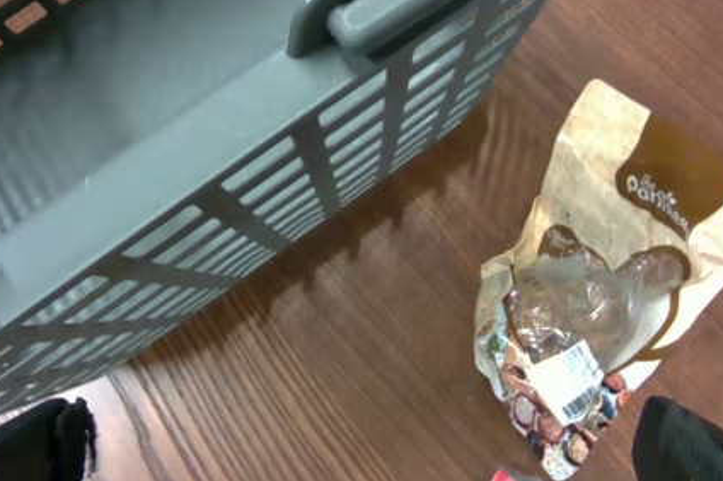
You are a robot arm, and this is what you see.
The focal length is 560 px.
the grey basket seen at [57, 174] along-axis distance ahead of gripper (cm) = 28.1
measured depth of the packet seen at [652, 217] (cm) = 33.4
the grey basket lateral position vs fingertips (cm) = left 20.4
left or right from the jaws to the packet seen at [652, 217] = right
